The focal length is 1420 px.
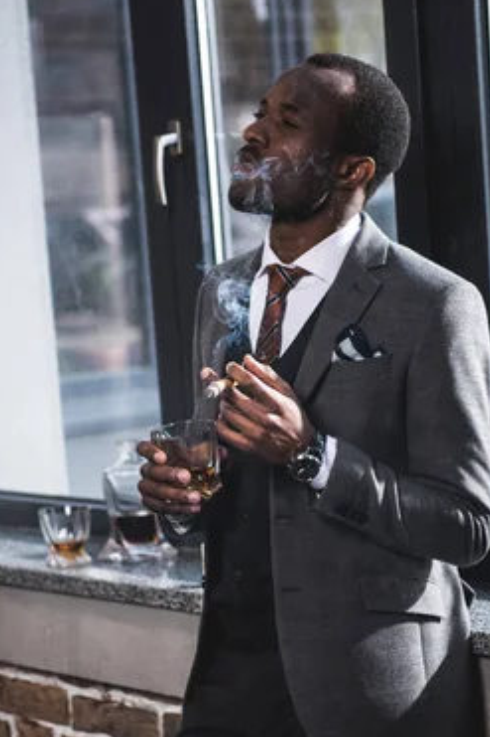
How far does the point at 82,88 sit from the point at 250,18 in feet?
1.51

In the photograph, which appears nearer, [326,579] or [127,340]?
[326,579]

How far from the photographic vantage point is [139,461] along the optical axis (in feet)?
9.89

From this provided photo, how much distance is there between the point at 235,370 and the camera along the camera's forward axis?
6.63 ft

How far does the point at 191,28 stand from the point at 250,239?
0.46 metres

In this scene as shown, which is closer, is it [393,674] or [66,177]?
[393,674]

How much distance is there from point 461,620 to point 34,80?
194 centimetres

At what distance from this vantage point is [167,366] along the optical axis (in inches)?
124

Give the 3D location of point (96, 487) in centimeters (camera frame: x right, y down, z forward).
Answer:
(-36, 29, 345)

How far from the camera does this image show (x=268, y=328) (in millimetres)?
2233

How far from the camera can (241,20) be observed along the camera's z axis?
130 inches

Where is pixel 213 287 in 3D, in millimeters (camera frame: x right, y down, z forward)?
(-54, -139, 2435)

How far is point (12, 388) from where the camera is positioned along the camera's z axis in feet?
12.0

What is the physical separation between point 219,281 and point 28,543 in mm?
1185

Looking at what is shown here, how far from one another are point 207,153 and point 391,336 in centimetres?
111

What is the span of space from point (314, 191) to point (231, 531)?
21.3 inches

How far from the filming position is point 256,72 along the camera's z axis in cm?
356

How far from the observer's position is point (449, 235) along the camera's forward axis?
2.60 meters

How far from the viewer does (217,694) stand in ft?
7.37

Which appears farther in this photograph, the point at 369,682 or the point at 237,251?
the point at 237,251

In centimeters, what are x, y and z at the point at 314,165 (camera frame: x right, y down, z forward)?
(11, -31, 216)
